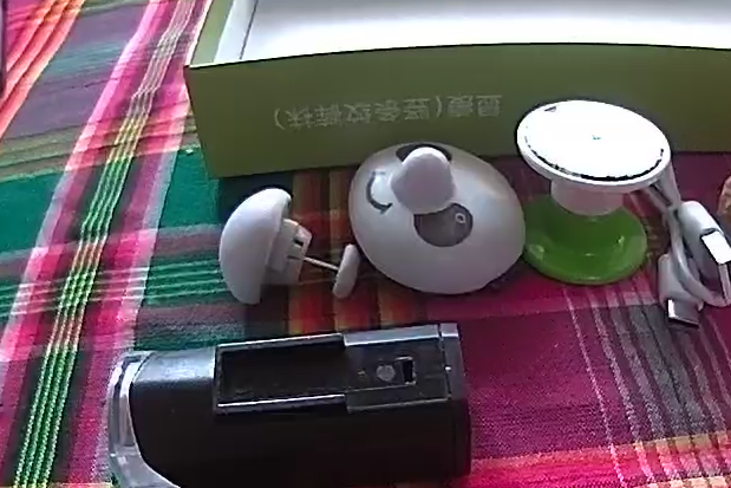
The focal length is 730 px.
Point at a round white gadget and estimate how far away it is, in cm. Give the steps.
Location: (435, 220)
Endpoints: (350, 218), (523, 218)
Size in pixels = 523 - 350 = 173 px
Physical size: about 3.9 cm
Distance = focal length * physical size / size in pixels = 730 * 3.9 / 173 = 16.5 cm
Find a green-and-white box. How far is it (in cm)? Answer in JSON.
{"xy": [540, 6], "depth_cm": 26.5}
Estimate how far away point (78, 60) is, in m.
0.253
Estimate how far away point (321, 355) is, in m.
0.129
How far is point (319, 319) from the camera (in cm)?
16.2
